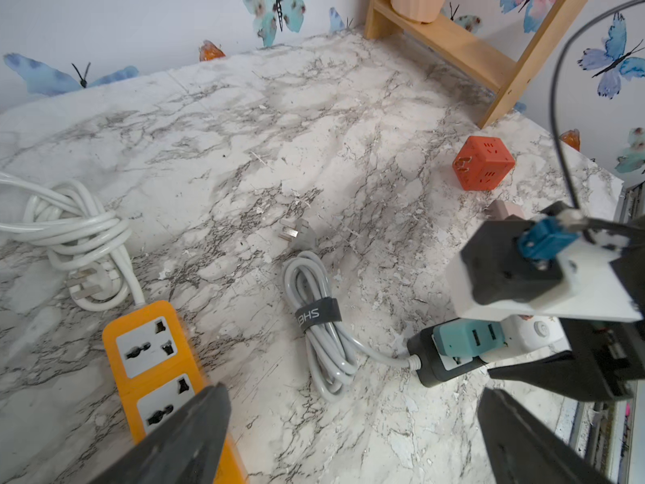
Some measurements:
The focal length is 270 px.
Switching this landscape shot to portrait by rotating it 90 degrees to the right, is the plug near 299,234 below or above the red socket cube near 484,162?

Above.

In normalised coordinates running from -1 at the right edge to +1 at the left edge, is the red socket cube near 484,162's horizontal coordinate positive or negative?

Negative.

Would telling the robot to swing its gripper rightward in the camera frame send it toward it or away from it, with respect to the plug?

Away from it.

